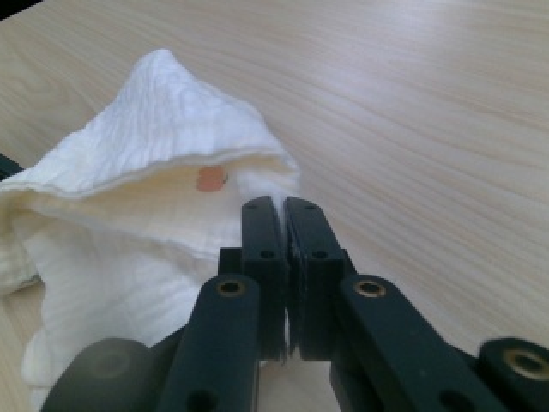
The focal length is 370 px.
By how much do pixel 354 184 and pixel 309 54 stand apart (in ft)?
0.437

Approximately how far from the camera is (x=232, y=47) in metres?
0.300

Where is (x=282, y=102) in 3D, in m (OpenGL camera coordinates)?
(0.005, 0.069, -0.247)

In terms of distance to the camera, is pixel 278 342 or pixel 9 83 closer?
pixel 278 342

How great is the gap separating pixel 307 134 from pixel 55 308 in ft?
0.524

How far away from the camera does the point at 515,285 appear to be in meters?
0.155

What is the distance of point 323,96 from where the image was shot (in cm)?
24.6

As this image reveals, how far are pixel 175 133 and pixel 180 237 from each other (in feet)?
0.151

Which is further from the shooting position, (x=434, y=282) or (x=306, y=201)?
(x=434, y=282)

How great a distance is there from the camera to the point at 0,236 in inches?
6.30

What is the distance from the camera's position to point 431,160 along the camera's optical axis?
0.201 meters

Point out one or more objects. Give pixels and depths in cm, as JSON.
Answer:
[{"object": "cloth", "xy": [141, 172], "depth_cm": 12.4}]

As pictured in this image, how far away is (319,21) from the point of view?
0.310 meters

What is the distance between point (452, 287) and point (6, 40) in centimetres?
47.0

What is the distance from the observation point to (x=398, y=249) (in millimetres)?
170

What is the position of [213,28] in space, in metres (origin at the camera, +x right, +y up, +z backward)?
(-0.054, 0.158, -0.326)

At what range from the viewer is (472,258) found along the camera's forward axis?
0.165 m

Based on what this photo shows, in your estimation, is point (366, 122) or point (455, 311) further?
point (366, 122)
